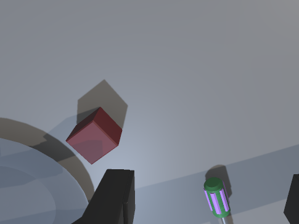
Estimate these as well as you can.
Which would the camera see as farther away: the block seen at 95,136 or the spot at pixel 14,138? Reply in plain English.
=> The spot at pixel 14,138 is deeper.
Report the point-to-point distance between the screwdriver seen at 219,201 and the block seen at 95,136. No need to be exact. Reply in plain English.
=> roughly 15 centimetres
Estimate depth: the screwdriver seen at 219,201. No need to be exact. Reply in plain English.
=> It's about 25 centimetres away.
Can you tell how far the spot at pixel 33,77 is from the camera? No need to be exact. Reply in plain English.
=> Looks like 22 centimetres.
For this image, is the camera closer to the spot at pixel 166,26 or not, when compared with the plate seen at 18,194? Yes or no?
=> yes
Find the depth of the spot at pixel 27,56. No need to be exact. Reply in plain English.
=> The camera is 21 centimetres from the spot at pixel 27,56.
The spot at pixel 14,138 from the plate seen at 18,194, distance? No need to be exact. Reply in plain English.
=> About 7 centimetres apart.
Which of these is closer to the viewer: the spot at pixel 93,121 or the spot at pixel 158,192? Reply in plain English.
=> The spot at pixel 93,121.
